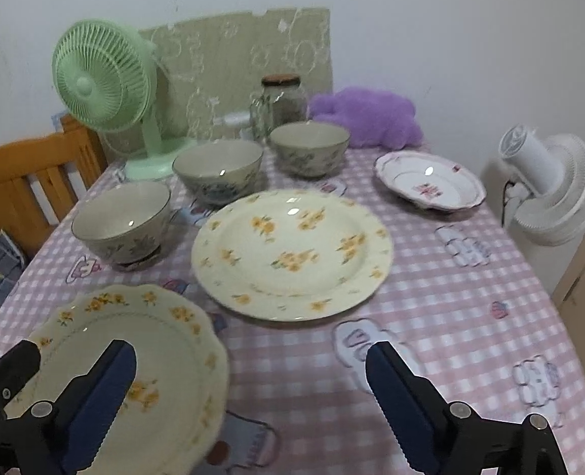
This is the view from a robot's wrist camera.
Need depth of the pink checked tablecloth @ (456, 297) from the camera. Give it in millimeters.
292 mm
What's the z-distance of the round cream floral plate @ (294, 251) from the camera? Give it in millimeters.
347 mm
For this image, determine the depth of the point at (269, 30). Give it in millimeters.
528 mm
